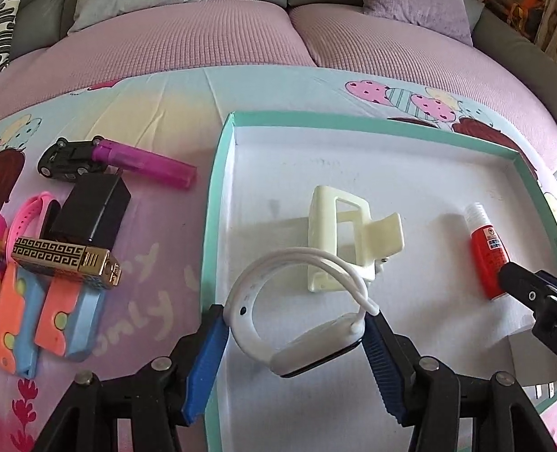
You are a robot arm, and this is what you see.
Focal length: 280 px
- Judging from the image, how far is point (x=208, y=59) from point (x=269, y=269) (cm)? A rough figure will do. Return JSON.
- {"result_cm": 35}
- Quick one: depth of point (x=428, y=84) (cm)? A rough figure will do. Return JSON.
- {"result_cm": 36}
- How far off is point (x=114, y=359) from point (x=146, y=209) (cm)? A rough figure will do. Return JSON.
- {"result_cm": 10}
